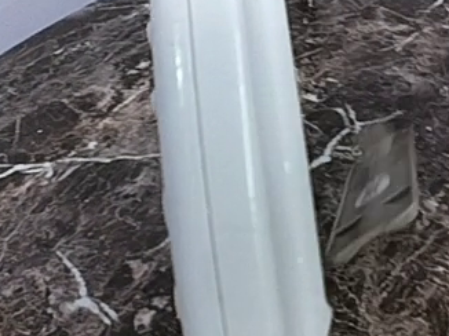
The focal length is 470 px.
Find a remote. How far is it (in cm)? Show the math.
Position in the image: (230, 189)
Edges: (163, 195), (309, 175)
Size in pixels = sqrt((309 - 163)^2 + (195 - 175)^2) = 147 px
Real size ≈ 2.0 cm
Depth = focal length * real size / size in pixels = 470 * 2.0 / 147 = 6.4 cm
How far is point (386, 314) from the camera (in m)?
0.263
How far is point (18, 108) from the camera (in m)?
0.392
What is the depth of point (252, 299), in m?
0.059
